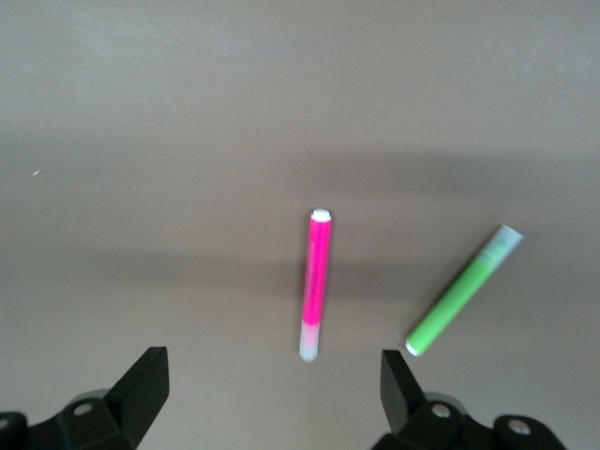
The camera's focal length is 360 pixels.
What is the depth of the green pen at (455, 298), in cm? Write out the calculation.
Real span ≈ 13.0 cm
Endpoints: (411, 351), (513, 230)
Span in pixels = √((513 - 411)² + (351 - 230)²) = 158 px
Distance from the camera = focal length × real span / span in pixels = 360 × 13.0 / 158 = 29.6 cm
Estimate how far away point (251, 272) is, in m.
0.296
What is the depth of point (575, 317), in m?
0.309
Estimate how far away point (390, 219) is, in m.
0.281
